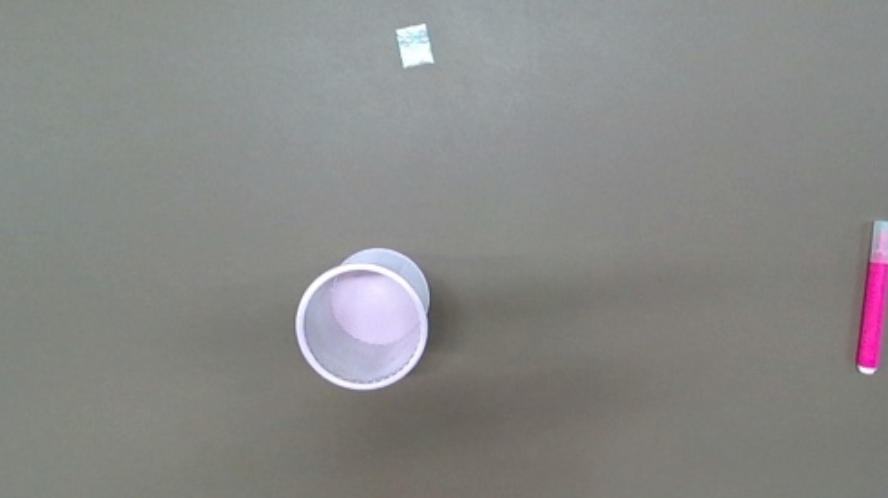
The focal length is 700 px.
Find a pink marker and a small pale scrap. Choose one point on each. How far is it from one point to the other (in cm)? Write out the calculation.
Pink marker: pixel (881, 227), depth ≈ 58.3 cm
Small pale scrap: pixel (410, 37), depth ≈ 54.6 cm
Offset across the image ≈ 41.5 cm
Depth offset = 58.3 − 54.6 = 3.7 cm
Straight-line distance = √(offset across the image² + depth offset²) = √(41.5² + 3.7²) = 41.7 cm
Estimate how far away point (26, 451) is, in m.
0.595
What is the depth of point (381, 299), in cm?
57.8
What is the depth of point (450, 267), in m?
0.580
